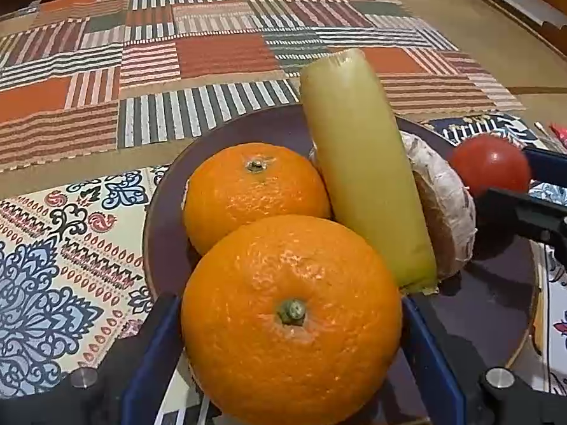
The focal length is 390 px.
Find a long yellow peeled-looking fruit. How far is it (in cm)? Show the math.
Position in the image: (352, 123)
Opposite edges: (327, 190), (409, 164)
Span in pixels = √((409 - 327)² + (190 - 164)²) = 86 px
True span ≈ 3.6 cm
Distance from the camera = focal length × true span / span in pixels = 390 × 3.6 / 86 = 16.3 cm
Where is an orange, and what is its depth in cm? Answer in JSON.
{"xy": [292, 316], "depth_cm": 9.0}
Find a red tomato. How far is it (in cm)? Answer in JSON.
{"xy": [486, 161], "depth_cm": 17.9}
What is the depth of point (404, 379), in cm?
14.3
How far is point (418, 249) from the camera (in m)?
0.15
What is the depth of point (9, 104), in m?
0.56
